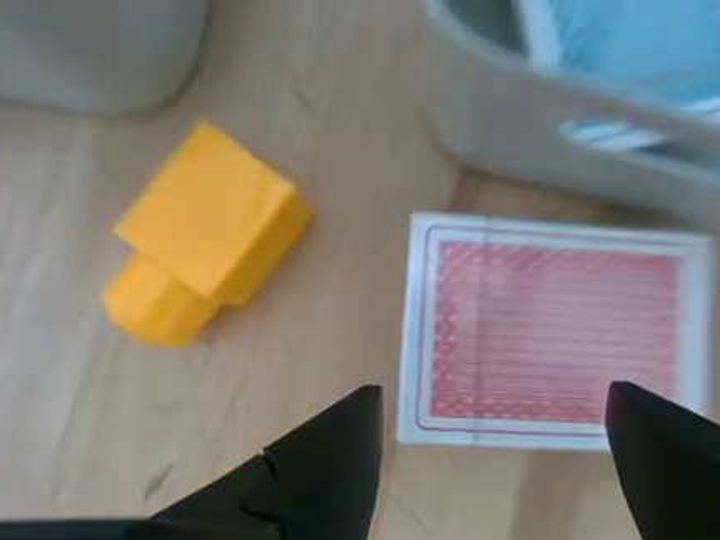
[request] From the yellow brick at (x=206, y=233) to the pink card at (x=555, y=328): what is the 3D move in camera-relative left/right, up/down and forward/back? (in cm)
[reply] 9.4 cm right / 2.5 cm down / 2.0 cm forward.
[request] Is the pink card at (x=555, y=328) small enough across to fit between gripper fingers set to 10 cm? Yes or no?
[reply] Yes.
